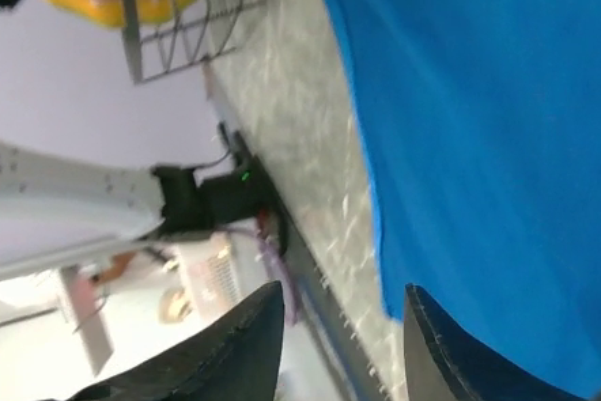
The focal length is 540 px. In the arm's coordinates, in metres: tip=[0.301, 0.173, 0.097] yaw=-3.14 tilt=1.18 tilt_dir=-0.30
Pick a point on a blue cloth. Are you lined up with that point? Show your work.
Blue cloth: at (562, 70)
Going straight down, the gripper lands at: (575, 230)
Error right in the image ≈ -0.020 m
Error up in the image ≈ 0.048 m
Image right, in the arm's axes = (cos(yaw), sin(yaw)) = (cos(-3.14), sin(-3.14)) = (-1.000, -0.002)
Image up, in the arm's axes = (-sin(yaw), cos(yaw)) = (0.002, -1.000)
Move = error right × image right + error up × image up = -0.020 × (-1.000, -0.002) + 0.048 × (0.002, -1.000) = (0.020, -0.048) m
Target = tip + move = (0.301, 0.173) + (0.020, -0.048) = (0.321, 0.125) m
Distance to move = √(0.020² + (-0.048)²) = 0.052 m
Lined up (within 0.02 m)? 0.052 ≥ 0.02, so no
